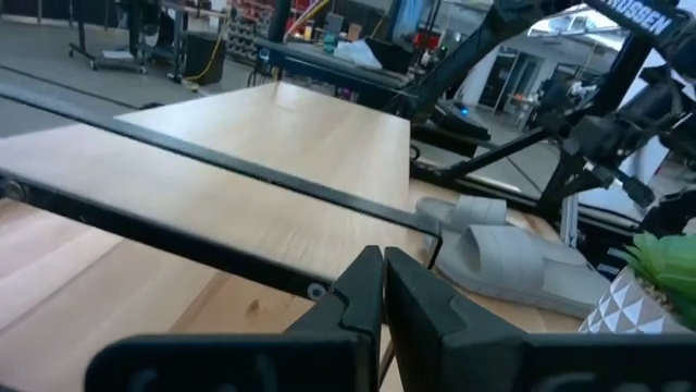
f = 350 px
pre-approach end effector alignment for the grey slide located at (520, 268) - 19.6 cm right and 17.0 cm down
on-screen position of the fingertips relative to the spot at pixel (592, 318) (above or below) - above
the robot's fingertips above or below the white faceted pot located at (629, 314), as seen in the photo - above
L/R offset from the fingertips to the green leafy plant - 23.3 cm right
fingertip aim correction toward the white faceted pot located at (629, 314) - 19.8 cm right and 11.5 cm down
